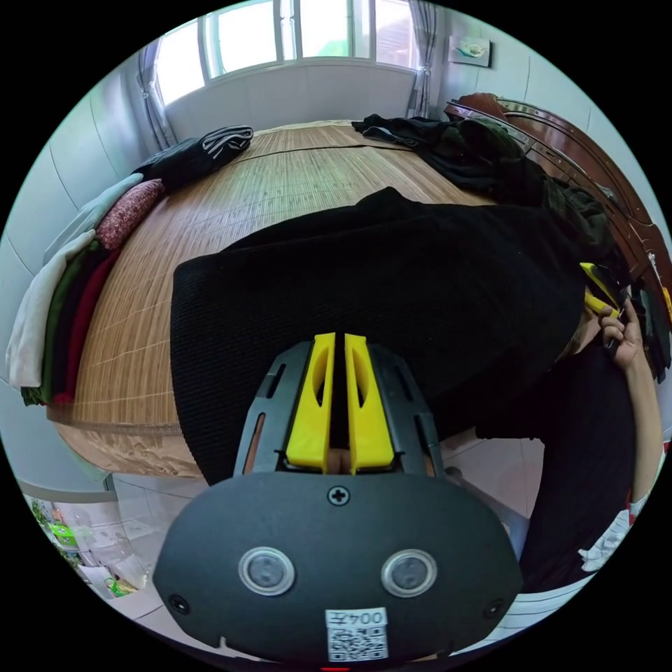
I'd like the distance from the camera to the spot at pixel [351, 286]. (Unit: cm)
21.2 centimeters

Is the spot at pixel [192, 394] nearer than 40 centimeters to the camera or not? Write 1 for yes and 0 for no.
1

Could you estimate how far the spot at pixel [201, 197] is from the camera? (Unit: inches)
16.3 inches

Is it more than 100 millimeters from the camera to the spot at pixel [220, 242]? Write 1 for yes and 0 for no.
1

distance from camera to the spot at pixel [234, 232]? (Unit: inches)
12.5 inches

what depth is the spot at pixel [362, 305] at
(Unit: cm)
20.2 centimeters

